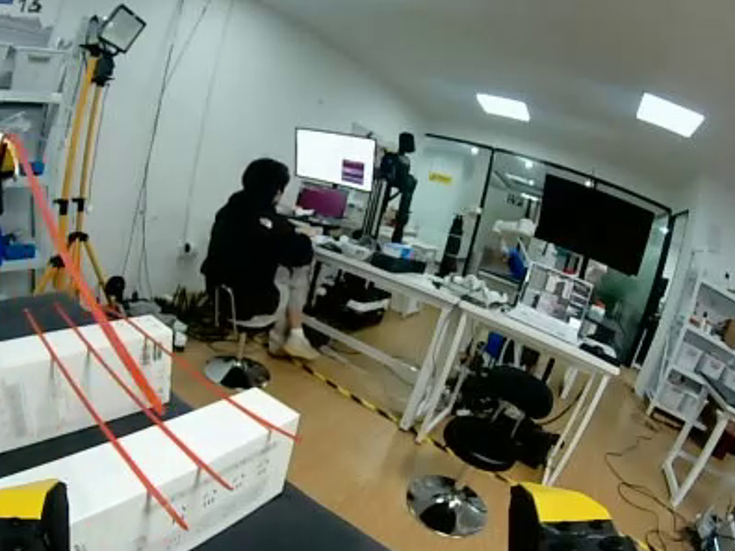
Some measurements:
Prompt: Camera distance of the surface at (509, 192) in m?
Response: 5.72

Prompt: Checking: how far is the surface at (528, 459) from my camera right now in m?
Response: 1.90

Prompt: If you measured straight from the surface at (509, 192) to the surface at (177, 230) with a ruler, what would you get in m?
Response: 4.81

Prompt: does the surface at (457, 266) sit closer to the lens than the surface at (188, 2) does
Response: no

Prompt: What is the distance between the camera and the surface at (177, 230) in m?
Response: 2.74

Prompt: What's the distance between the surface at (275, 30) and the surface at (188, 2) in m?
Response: 0.95

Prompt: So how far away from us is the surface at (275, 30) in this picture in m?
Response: 2.96

